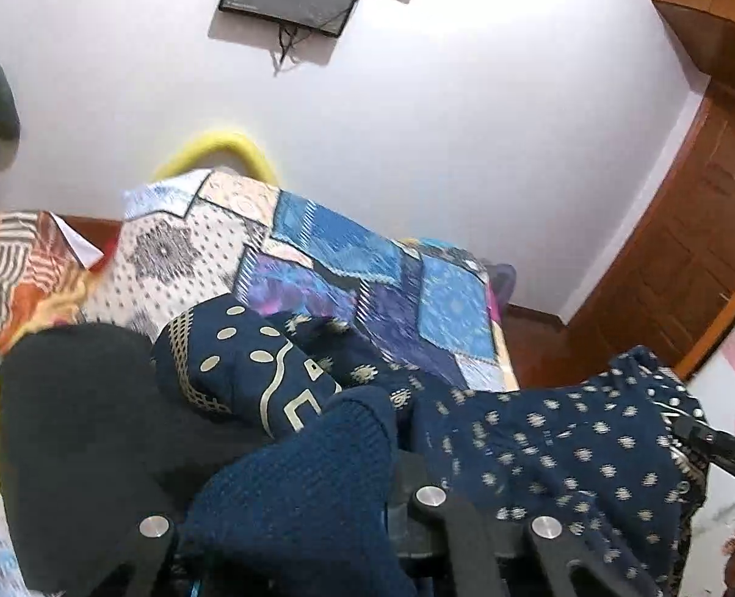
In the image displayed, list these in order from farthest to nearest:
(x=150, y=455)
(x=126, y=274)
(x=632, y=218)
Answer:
(x=632, y=218) > (x=126, y=274) > (x=150, y=455)

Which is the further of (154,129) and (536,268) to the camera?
(536,268)

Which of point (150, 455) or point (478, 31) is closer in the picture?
point (150, 455)

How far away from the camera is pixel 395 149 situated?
1.343m

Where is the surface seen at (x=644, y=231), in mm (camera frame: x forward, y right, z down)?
(1735, 1627, -431)

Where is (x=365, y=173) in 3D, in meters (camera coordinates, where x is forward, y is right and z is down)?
(1.381, -0.003, -0.481)

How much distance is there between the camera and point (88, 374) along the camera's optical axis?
26.4 cm

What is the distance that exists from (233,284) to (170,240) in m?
0.108

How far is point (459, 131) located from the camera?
134.6cm

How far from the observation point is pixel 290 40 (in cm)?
98.6

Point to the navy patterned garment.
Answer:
[552, 459]

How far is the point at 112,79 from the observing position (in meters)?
0.871

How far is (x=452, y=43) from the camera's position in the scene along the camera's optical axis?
1.101 m

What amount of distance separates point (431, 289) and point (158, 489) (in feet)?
1.915

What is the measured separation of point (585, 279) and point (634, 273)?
37.0 centimetres

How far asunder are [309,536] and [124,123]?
4.584 ft

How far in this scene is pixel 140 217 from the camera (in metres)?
0.457

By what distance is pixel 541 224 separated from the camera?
1753mm
